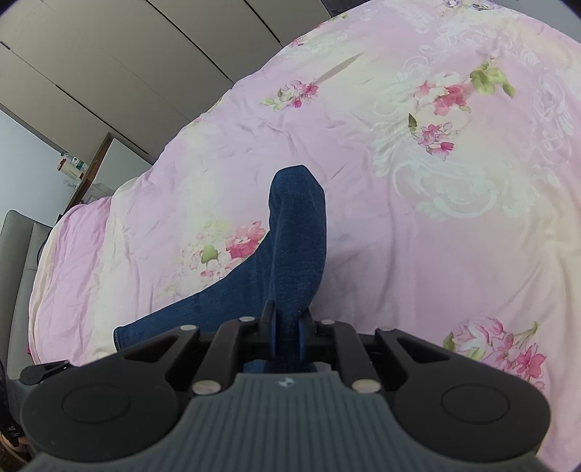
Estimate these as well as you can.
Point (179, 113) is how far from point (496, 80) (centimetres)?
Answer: 195.6
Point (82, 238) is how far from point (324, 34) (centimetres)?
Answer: 109.8
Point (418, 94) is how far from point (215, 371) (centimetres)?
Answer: 46.2
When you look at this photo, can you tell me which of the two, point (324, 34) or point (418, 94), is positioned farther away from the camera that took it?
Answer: point (324, 34)
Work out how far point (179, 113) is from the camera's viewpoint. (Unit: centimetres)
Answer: 171.5
